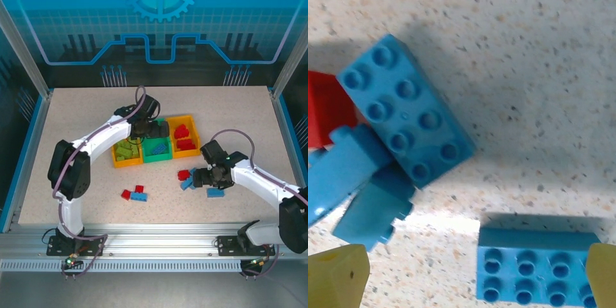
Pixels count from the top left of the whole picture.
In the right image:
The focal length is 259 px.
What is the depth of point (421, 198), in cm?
14.3
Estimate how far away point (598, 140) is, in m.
0.129
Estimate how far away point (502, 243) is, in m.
0.130
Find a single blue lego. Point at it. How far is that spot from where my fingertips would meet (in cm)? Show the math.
Where the fingertips would meet: pixel (477, 256), depth ≈ 9.3 cm
Single blue lego: pixel (535, 270), depth ≈ 12.3 cm
Forward = object depth - fingertip depth = 12.3 - 9.3 = 3.0 cm
Right of the fingertips ≈ 2.8 cm
Down from the fingertips ≈ 1.8 cm
Distance = √(forward² + right² + down²) = √(3.0² + 2.8² + 1.8²) = 4.5 cm
